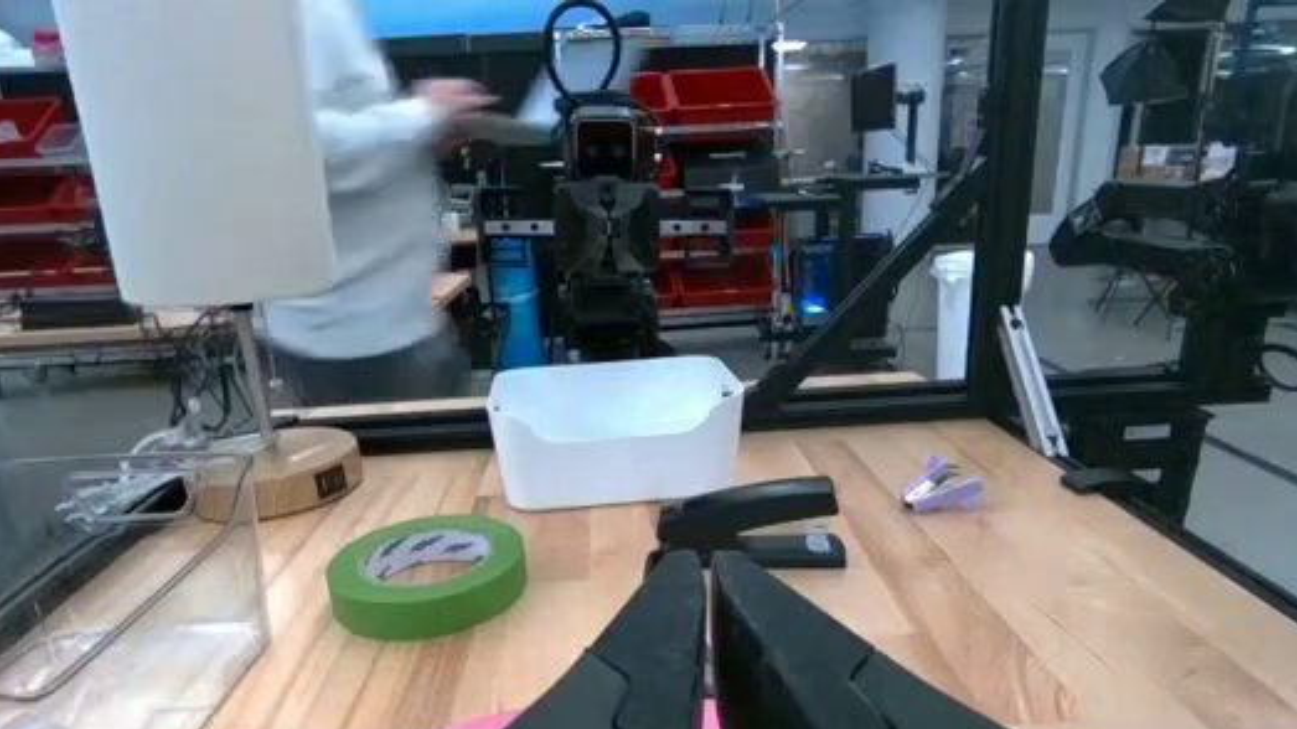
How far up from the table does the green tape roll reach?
approximately 3 centimetres

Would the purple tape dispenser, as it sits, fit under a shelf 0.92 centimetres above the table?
no

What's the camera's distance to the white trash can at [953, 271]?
approximately 81 centimetres

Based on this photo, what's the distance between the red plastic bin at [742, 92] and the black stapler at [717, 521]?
approximately 428 centimetres

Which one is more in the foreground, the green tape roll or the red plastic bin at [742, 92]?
the green tape roll

